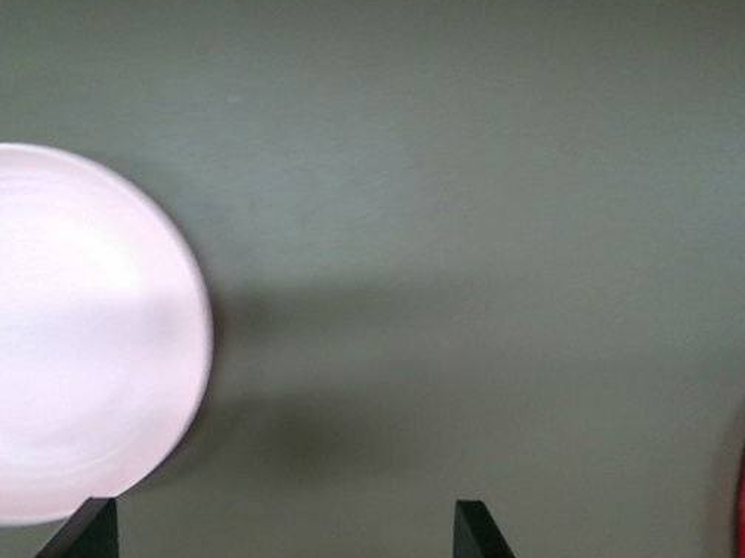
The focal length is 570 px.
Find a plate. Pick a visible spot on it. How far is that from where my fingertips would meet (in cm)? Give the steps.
Where the fingertips would meet: at (288, 512), depth ~ 16.4 cm
Plate: at (28, 310), depth ~ 31.2 cm
Forward = object depth - fingertip depth = 31.2 - 16.4 = 14.8 cm
Right of the fingertips ~ -15.1 cm
Down from the fingertips ~ -5.4 cm
Distance = sqrt(forward**2 + right**2 + down**2) = sqrt(14.8**2 + (-15.1)**2 + (-5.4)**2) = 21.8 cm
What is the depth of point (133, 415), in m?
0.318
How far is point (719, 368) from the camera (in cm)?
36.1
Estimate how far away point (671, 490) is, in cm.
36.4
